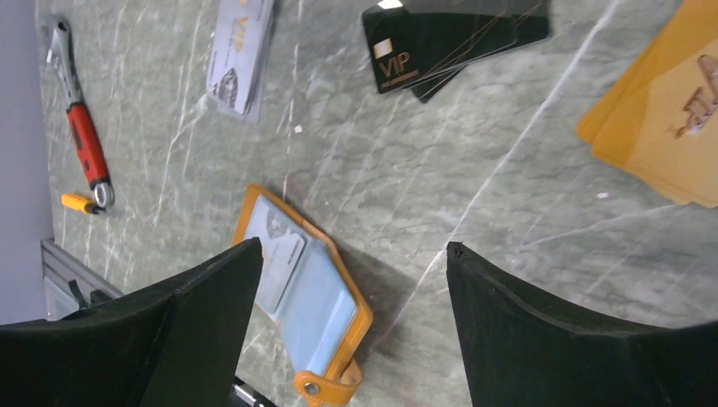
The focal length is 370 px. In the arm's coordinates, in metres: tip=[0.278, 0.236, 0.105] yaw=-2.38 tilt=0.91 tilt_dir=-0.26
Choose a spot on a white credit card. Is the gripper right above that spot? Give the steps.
White credit card: at (238, 41)
Spot straight below the gripper: (442, 215)
Gap right in the image ≈ -0.168 m
Gap up in the image ≈ 0.125 m
Image right, in the arm's axes = (cos(yaw), sin(yaw)) = (cos(-2.38), sin(-2.38)) = (-0.724, -0.690)
Image up, in the arm's axes = (-sin(yaw), cos(yaw)) = (0.690, -0.724)
Move = gap right × image right + gap up × image up = -0.168 × (-0.724, -0.690) + 0.125 × (0.690, -0.724) = (0.208, 0.025) m
New position = tip + move = (0.278, 0.236) + (0.208, 0.025) = (0.486, 0.261) m
Length of the move = √(0.208² + 0.025²) = 0.209 m
Lined up (within 0.02 m)? 0.209 ≥ 0.02, so no
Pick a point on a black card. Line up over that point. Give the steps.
Black card: at (425, 41)
Spot straight below the gripper: (442, 215)
Gap right in the image ≈ -0.011 m
Gap up in the image ≈ 0.102 m
Image right, in the arm's axes = (cos(yaw), sin(yaw)) = (cos(-2.38), sin(-2.38)) = (-0.724, -0.690)
Image up, in the arm's axes = (-sin(yaw), cos(yaw)) = (0.690, -0.724)
Move = gap right × image right + gap up × image up = -0.011 × (-0.724, -0.690) + 0.102 × (0.690, -0.724) = (0.078, -0.066) m
New position = tip + move = (0.278, 0.236) + (0.078, -0.066) = (0.356, 0.170) m
Length of the move = √(0.078² + (-0.066)²) = 0.102 m
Lined up before moving (within 0.02 m)? 0.102 ≥ 0.02, so no
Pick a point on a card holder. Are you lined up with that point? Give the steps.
Card holder: at (310, 298)
Spot straight below the gripper: (442, 215)
Gap right in the image ≈ -0.091 m
Gap up in the image ≈ -0.068 m
Image right, in the arm's axes = (cos(yaw), sin(yaw)) = (cos(-2.38), sin(-2.38)) = (-0.724, -0.690)
Image up, in the arm's axes = (-sin(yaw), cos(yaw)) = (0.690, -0.724)
Move = gap right × image right + gap up × image up = -0.091 × (-0.724, -0.690) + (-0.068) × (0.690, -0.724) = (0.019, 0.112) m
New position = tip + move = (0.278, 0.236) + (0.019, 0.112) = (0.297, 0.348) m
Length of the move = √(0.019² + 0.112²) = 0.114 m
Lined up (within 0.02 m)? 0.114 ≥ 0.02, so no
